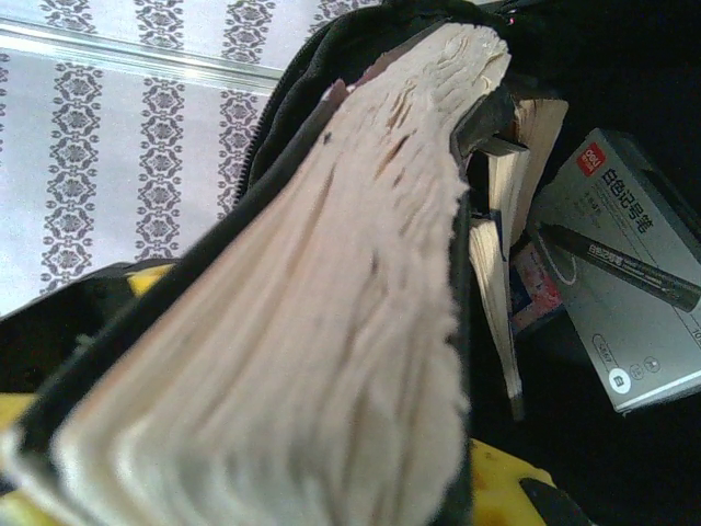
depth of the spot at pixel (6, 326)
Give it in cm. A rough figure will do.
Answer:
13
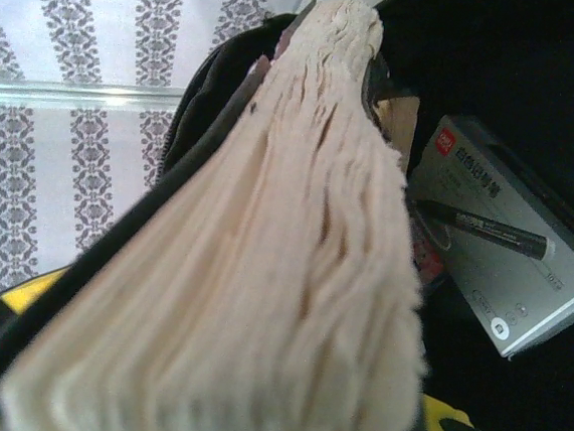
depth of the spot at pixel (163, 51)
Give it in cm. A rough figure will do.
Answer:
74
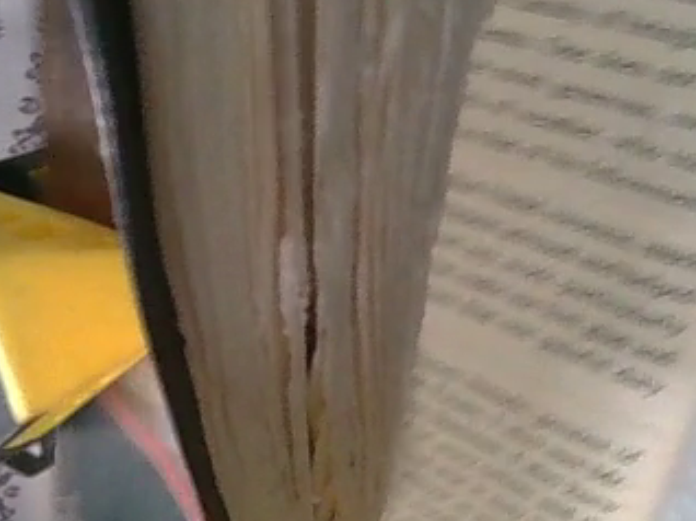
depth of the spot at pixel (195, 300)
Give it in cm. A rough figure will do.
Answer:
6
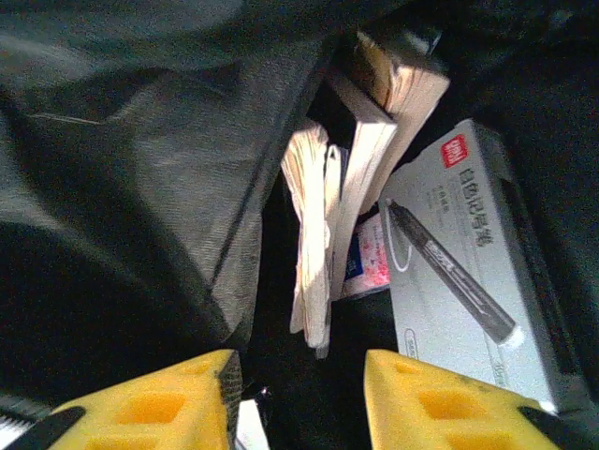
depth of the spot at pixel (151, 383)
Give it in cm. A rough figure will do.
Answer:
7
